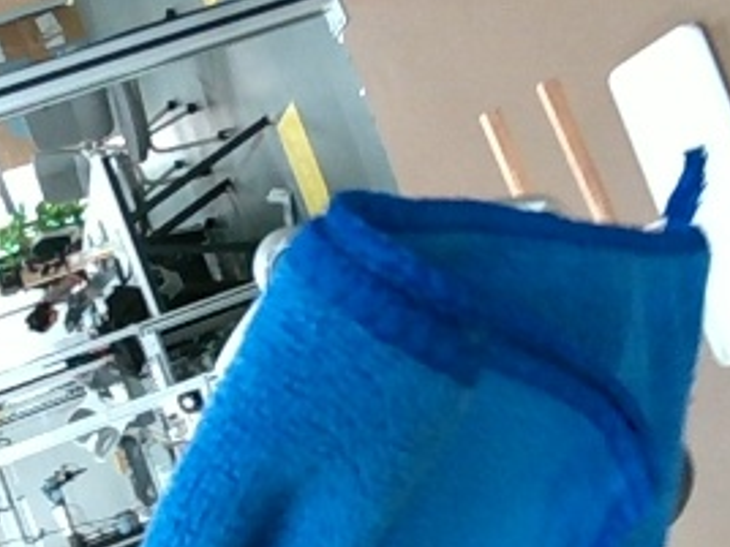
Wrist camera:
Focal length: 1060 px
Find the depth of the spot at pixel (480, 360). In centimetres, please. 14.5 cm
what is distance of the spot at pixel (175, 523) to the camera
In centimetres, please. 14.3 cm
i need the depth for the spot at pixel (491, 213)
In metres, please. 0.154 m
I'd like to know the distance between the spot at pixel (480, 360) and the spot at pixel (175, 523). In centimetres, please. 4.8 cm
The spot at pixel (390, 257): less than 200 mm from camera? Yes
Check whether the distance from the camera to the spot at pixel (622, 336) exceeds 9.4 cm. Yes
